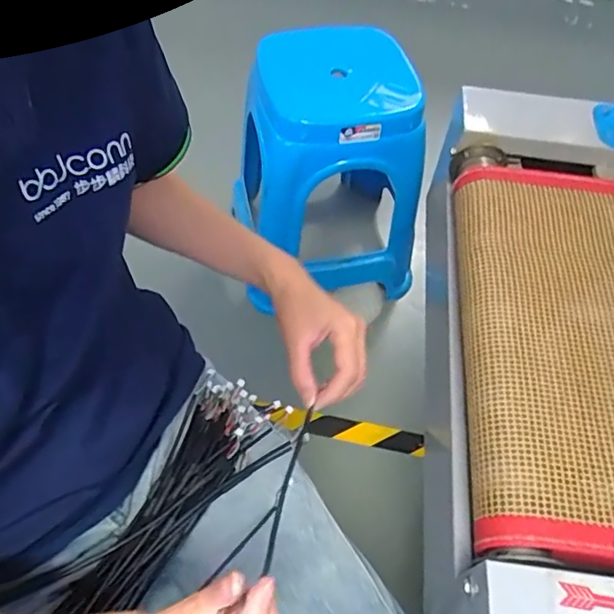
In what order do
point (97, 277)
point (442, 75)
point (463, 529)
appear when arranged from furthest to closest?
point (442, 75) > point (463, 529) > point (97, 277)

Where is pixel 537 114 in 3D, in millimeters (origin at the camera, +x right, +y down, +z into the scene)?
(275, -230, 674)

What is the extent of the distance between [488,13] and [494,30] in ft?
0.201

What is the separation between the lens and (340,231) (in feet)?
4.643

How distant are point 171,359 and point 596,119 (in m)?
0.561

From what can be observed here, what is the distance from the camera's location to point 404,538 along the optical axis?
950mm

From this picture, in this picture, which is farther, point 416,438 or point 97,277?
point 416,438

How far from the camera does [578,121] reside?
674mm

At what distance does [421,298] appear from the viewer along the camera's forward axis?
1249 millimetres

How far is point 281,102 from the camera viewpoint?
942mm

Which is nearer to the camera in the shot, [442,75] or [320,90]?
[320,90]

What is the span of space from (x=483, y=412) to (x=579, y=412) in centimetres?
7.7

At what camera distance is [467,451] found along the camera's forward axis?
491mm

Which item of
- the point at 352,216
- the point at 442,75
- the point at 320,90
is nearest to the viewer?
the point at 320,90

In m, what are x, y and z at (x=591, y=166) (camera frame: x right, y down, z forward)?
(0.328, -0.162, 0.652)

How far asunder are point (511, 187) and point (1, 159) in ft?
1.686

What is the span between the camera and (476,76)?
205.1 cm

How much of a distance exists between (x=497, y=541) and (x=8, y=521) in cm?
33.1

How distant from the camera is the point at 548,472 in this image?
17.21 inches

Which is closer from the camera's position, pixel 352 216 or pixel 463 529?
pixel 463 529

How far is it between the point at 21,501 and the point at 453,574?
326 mm

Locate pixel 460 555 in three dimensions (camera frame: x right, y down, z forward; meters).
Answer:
(0.122, 0.198, 0.450)

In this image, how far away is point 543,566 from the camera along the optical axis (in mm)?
377
